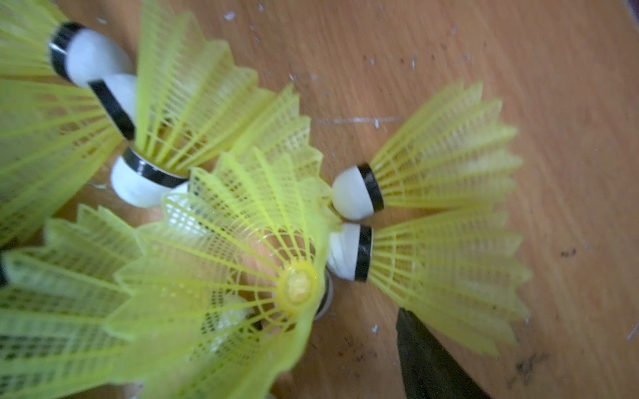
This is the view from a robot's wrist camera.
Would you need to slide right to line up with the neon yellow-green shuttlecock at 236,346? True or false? false
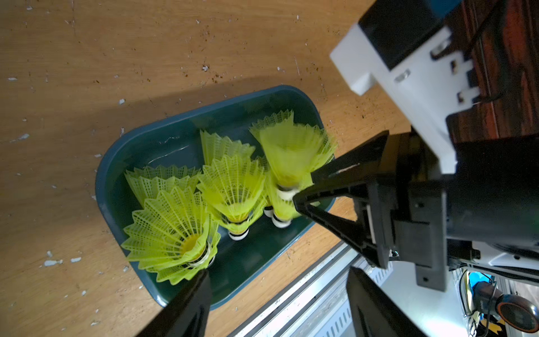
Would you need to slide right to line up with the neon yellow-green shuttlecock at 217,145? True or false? false
